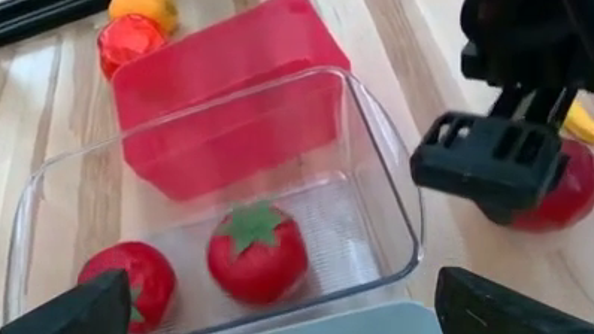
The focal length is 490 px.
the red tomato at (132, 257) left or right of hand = left
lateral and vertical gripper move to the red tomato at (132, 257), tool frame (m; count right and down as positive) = [-0.08, 0.09]
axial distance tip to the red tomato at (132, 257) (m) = 0.20
